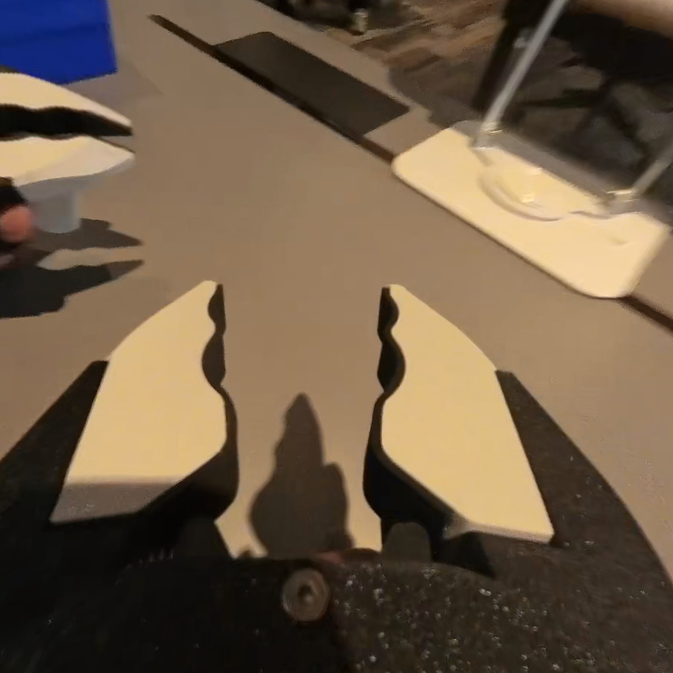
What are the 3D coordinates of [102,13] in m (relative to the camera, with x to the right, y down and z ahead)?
(-0.238, -0.325, 0.363)

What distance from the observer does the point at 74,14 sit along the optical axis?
0.35 meters

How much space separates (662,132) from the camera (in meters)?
2.31

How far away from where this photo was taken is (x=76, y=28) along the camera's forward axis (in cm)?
35.8

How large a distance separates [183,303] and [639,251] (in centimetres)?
40.8

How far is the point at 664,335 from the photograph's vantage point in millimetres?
329

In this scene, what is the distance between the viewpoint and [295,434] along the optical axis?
23.5 cm

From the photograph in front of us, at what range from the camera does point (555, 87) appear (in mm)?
2459

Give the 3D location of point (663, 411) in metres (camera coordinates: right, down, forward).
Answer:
(0.209, 0.046, 0.288)

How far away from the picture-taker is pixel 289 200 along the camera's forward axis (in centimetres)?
34.5

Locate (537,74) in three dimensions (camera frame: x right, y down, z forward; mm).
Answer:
(1218, -1641, 2526)

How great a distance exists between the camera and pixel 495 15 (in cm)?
307.2

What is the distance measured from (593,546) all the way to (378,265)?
0.893 ft

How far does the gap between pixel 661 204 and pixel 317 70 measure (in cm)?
40.6

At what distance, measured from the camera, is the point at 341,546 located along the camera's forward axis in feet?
0.69
